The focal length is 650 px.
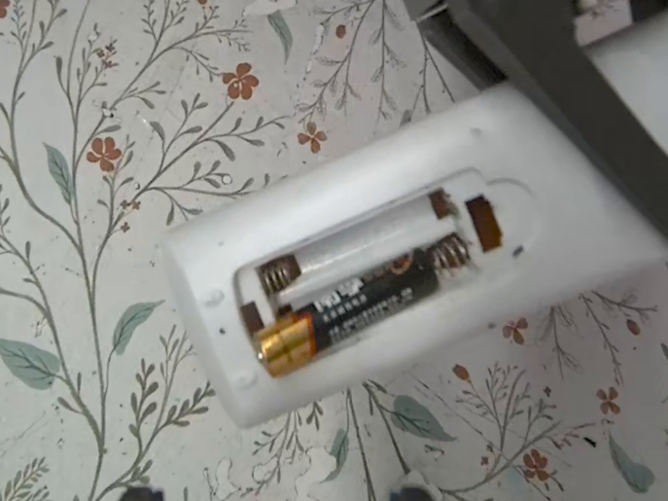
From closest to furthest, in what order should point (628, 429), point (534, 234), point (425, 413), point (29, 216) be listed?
1. point (534, 234)
2. point (29, 216)
3. point (425, 413)
4. point (628, 429)

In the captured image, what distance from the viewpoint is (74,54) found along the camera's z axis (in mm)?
307

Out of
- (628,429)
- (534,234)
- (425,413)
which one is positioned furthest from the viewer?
(628,429)

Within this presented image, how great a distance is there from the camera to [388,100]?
346 mm

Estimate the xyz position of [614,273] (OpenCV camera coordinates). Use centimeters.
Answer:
(6.1, 0.3, 15.3)

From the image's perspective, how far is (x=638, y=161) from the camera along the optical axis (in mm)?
137

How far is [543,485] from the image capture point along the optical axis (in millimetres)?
325

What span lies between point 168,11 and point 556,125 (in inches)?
9.70

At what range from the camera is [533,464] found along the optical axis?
0.33m

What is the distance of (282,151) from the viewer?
32.5cm

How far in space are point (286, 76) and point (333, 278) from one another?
0.20 m

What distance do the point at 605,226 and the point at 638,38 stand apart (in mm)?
39

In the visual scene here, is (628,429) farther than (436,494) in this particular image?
Yes

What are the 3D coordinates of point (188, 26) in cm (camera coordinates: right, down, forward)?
(-7.7, -11.1, 32.5)

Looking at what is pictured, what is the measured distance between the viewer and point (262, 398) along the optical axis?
15.4 centimetres

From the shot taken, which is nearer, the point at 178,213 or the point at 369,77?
the point at 178,213

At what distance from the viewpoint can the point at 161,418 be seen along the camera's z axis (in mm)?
286

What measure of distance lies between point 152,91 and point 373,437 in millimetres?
185

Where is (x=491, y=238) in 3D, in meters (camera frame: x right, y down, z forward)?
(0.034, -0.004, 0.149)

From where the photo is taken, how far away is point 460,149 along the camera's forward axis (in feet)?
0.47

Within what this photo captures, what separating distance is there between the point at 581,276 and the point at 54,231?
0.23 m

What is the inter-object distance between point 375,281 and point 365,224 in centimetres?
1.3
